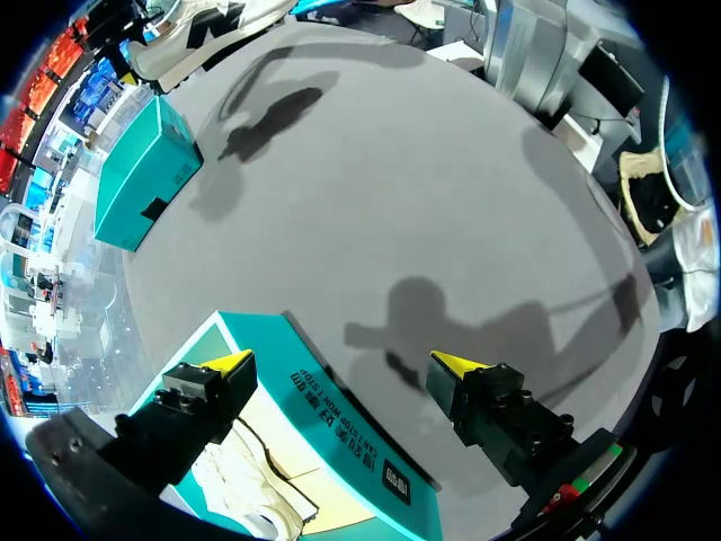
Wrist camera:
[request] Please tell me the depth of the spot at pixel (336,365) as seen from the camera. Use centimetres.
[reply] approximately 29.7 centimetres
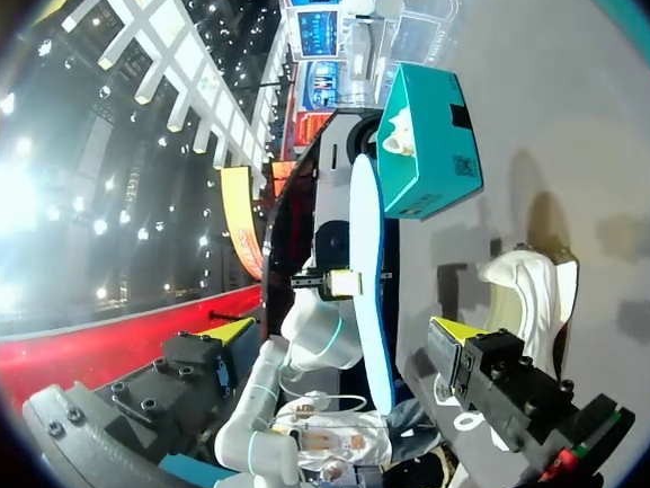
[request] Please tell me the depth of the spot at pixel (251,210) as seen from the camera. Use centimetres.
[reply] approximately 663.7 centimetres
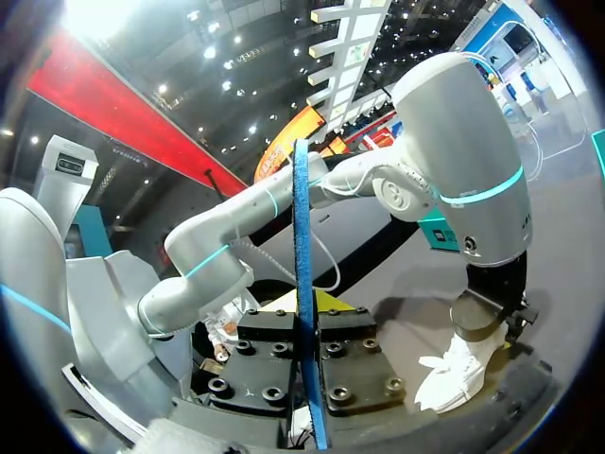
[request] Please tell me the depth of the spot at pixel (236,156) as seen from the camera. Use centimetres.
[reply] approximately 678.7 centimetres
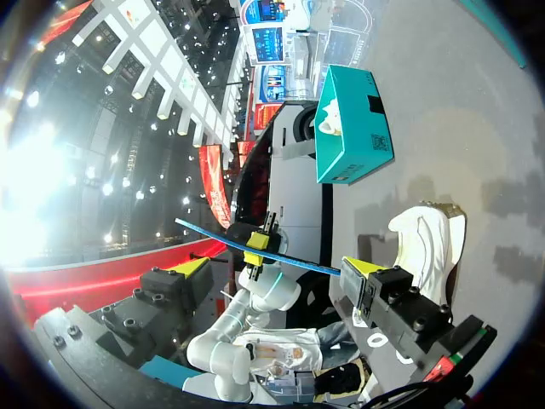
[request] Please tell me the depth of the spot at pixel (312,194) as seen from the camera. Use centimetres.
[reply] approximately 271.2 centimetres
